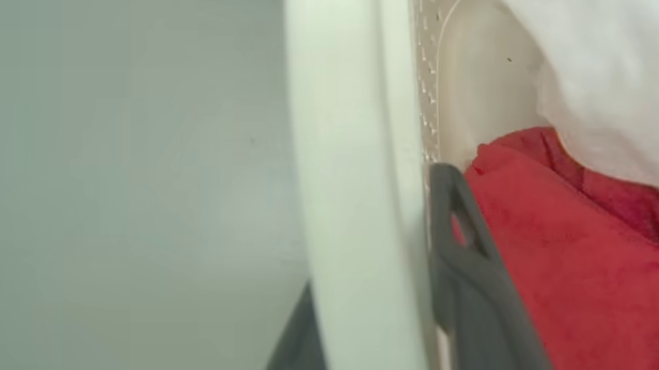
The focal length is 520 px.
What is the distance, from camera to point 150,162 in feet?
0.916

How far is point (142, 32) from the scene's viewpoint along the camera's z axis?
0.932ft

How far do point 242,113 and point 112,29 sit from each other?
0.274 ft

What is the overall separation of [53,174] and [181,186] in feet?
0.215

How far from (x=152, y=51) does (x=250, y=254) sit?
117 mm

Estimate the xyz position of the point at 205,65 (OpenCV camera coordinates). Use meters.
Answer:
(-0.062, -0.061, 0.278)

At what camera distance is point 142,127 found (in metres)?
0.281

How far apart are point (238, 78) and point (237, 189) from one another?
5.7 cm

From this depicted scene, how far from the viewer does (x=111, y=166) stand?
0.923ft

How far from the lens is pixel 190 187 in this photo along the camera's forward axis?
0.905ft

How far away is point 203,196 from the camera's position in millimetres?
275

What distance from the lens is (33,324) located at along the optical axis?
28.4cm

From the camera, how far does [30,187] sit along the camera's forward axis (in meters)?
0.287

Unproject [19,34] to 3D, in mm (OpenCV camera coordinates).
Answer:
(-161, -79, 292)

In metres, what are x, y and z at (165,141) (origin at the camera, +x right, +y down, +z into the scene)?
(-0.082, -0.022, 0.279)

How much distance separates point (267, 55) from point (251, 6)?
1.08 inches

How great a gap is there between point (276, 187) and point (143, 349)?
0.104 m

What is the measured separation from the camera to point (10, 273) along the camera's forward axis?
0.286 metres
